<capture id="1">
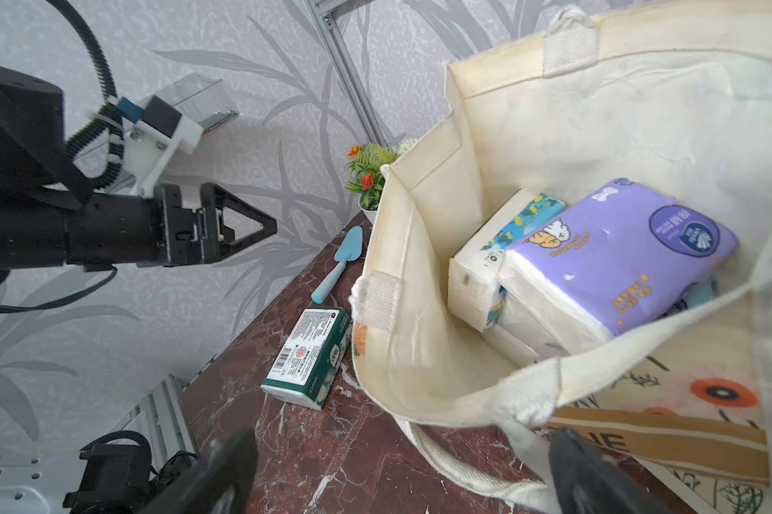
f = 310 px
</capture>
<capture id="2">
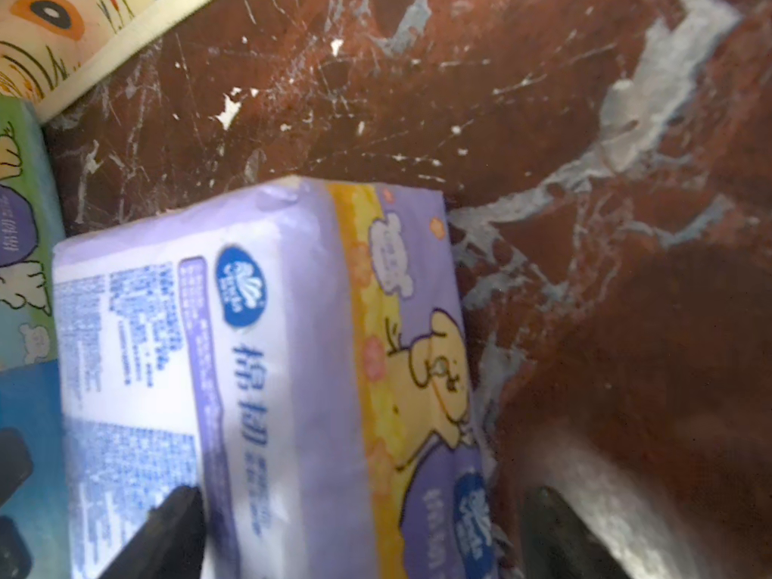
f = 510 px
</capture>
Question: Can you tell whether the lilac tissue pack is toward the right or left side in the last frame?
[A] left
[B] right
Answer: [A]

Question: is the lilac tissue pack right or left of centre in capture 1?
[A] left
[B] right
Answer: [B]

